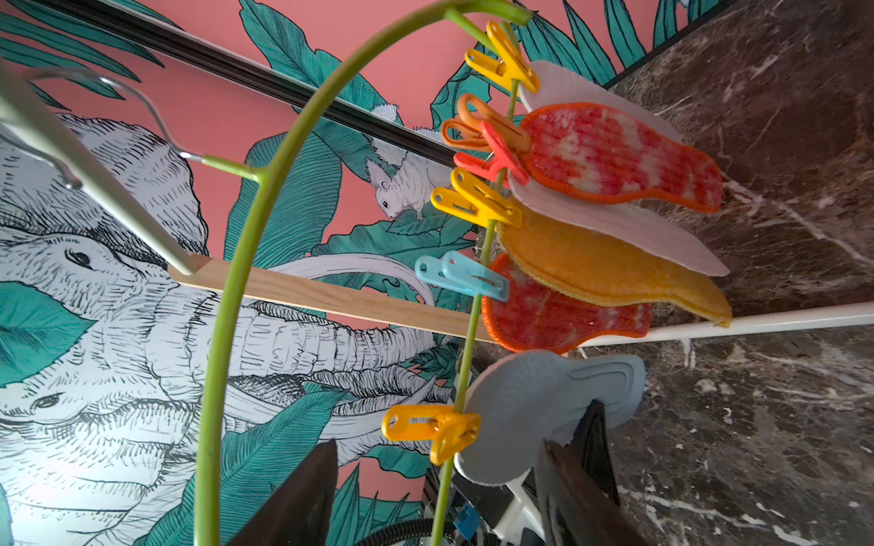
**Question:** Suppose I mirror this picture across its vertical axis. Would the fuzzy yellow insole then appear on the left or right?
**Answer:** left

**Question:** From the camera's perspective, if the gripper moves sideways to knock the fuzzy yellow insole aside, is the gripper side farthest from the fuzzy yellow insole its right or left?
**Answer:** left

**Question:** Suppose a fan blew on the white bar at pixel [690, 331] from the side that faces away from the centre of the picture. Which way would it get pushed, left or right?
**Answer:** left

